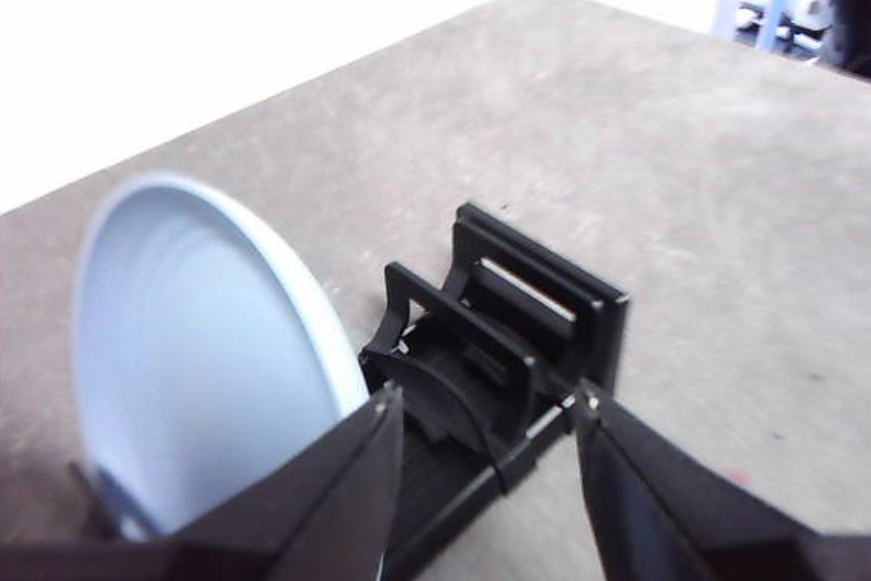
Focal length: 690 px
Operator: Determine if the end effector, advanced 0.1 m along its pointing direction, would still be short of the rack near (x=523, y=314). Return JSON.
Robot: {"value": true}
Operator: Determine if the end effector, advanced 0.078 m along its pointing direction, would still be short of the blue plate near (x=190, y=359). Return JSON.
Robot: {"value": true}
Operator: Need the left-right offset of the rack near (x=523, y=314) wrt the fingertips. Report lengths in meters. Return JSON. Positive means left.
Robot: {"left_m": -0.019}
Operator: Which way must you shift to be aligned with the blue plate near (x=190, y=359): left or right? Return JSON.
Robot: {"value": "left"}
